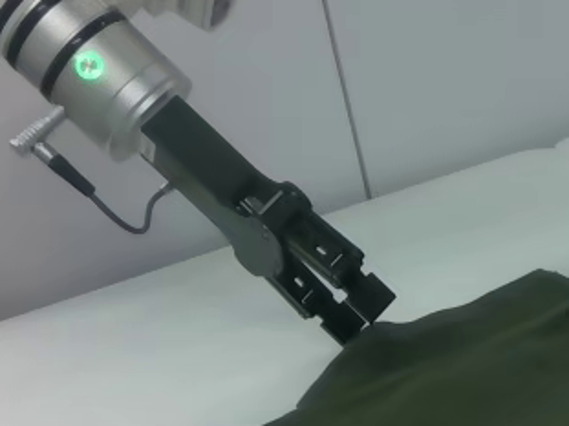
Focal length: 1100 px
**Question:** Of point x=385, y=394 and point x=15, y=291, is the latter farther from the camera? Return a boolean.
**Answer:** true

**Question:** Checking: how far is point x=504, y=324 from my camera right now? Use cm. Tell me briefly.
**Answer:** Maybe 57.4 cm.

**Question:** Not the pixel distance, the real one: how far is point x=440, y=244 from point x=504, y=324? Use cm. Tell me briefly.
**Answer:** ~17.7 cm

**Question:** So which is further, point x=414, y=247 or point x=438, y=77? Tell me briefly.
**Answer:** I think point x=438, y=77.

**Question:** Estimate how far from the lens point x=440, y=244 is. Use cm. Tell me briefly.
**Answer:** Its depth is about 74.7 cm.

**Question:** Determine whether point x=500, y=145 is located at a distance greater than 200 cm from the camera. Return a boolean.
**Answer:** false

